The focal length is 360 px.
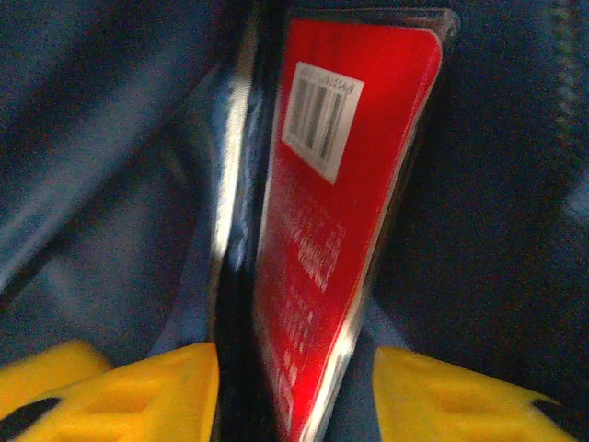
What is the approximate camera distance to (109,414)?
60 mm

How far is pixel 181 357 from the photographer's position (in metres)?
0.081

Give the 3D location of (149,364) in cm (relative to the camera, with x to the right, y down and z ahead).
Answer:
(-3.1, 3.0, 7.8)

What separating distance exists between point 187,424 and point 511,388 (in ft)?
0.205

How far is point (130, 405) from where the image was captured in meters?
0.072

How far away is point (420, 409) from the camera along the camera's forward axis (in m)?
0.062

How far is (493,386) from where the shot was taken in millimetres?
69

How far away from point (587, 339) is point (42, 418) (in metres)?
0.096

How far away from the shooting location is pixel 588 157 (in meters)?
0.067

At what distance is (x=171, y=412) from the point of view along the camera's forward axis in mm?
63

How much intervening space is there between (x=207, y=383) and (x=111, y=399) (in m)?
0.020

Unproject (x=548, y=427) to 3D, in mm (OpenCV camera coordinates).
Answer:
(40, 32, 57)

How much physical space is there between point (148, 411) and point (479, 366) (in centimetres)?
7.1

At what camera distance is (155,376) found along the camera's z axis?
73 mm
